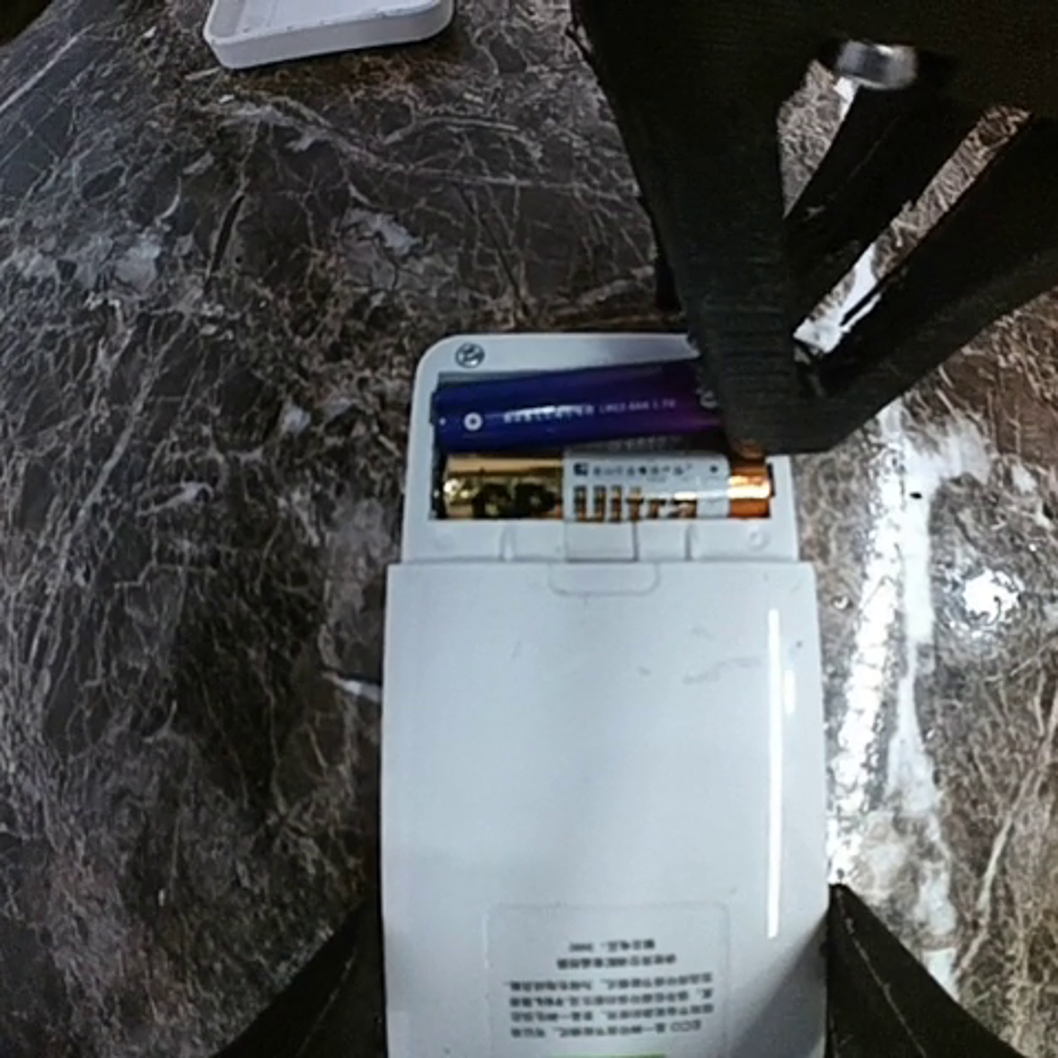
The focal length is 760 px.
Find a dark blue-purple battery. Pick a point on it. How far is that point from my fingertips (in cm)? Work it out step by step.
Where the fingertips would meet: at (607, 932), depth ≈ 9.2 cm
Dark blue-purple battery: at (523, 413), depth ≈ 9.9 cm
Forward = object depth - fingertip depth = 9.9 - 9.2 = 0.7 cm
Right of the fingertips ≈ -1.1 cm
Down from the fingertips ≈ -7.0 cm
Straight-line distance = sqrt(forward^2 + right^2 + down^2) = sqrt(0.7^2 + (-1.1)^2 + (-7.0)^2) = 7.1 cm
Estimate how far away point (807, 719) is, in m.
0.090
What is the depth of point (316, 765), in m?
0.101
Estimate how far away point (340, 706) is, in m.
0.103
